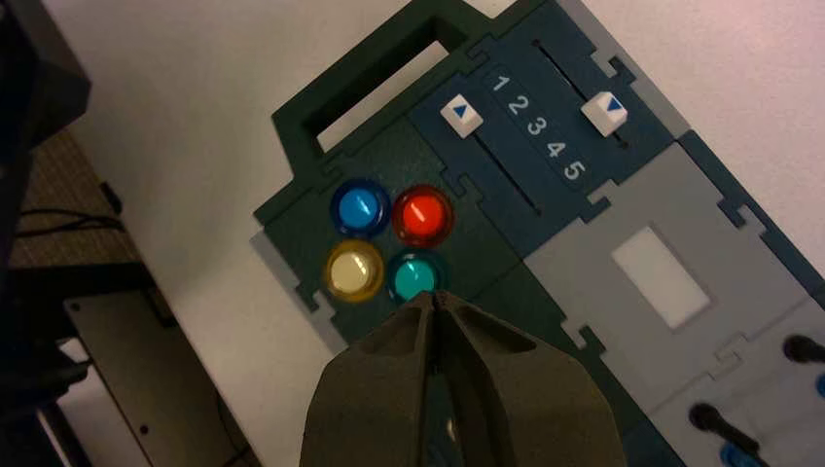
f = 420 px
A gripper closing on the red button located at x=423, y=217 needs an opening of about 3.2cm.
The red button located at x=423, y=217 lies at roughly 21.3cm from the camera.
